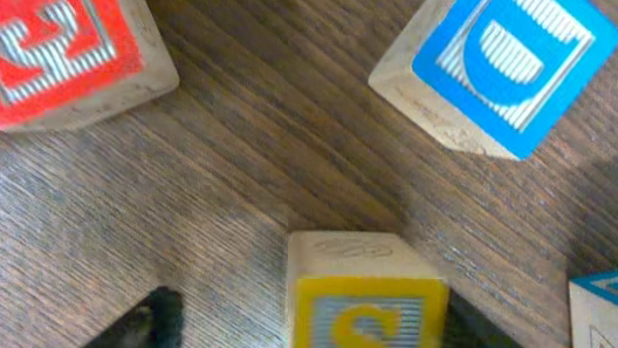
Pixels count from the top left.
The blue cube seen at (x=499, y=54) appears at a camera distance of 7 cm.
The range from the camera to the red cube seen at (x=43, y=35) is 6 cm.
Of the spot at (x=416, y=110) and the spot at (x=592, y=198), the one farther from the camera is the spot at (x=592, y=198).
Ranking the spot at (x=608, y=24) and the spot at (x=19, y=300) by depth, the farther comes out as the spot at (x=19, y=300).
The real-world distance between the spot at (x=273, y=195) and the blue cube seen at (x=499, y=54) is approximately 6 cm.
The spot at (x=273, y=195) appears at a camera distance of 10 cm.
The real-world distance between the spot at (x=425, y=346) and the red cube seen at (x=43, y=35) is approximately 9 cm.
